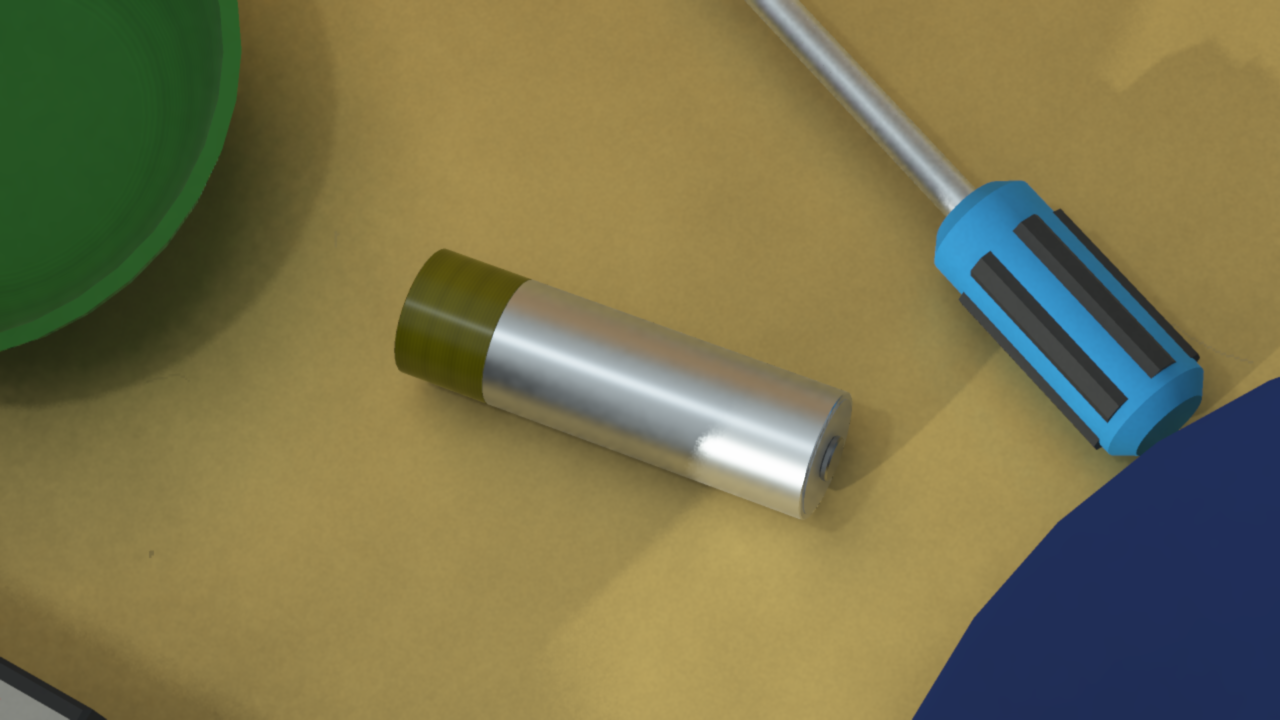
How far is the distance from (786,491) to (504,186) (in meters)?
0.078

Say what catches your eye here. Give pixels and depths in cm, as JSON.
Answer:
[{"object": "battery", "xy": [623, 382], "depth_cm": 52.8}]

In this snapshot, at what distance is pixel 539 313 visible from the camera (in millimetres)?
534

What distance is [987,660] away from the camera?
1.650ft

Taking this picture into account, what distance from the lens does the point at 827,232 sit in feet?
1.814

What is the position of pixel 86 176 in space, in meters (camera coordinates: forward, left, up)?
(0.572, 0.092, 0.031)

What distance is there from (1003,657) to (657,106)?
11.6 cm

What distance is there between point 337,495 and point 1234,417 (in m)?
0.144

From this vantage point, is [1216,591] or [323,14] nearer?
[1216,591]

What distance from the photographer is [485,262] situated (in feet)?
1.839

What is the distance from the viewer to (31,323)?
1.768ft

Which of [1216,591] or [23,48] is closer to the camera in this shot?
[1216,591]

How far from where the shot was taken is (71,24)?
0.582 meters

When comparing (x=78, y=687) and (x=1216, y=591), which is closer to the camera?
(x=1216, y=591)

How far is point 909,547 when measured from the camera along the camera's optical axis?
53.4cm

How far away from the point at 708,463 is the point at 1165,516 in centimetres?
7.0

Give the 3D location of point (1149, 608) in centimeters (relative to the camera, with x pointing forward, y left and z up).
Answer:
(50.8, -7.5, -3.7)

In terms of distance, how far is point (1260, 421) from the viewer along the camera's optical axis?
50.8 centimetres
